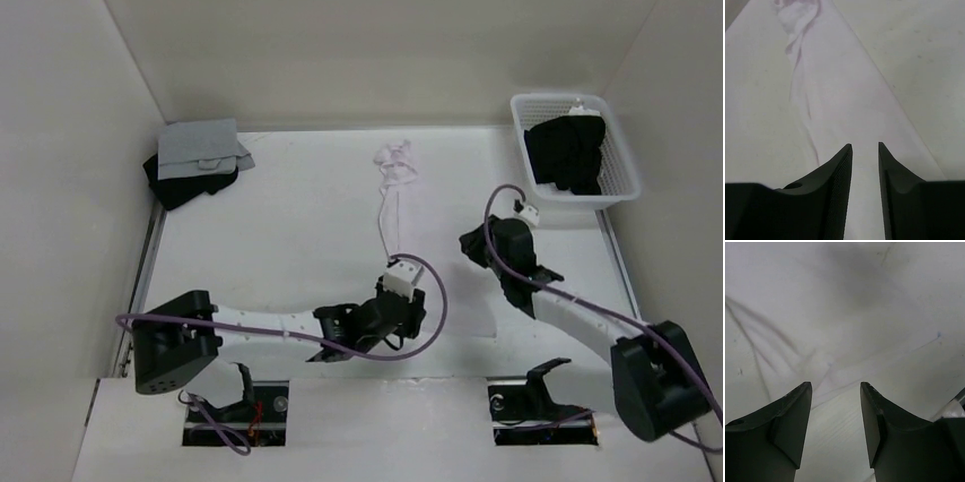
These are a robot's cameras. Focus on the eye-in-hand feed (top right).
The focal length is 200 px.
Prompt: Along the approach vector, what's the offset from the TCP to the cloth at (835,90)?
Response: 13.7 centimeters

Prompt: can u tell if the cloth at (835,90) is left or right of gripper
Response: left

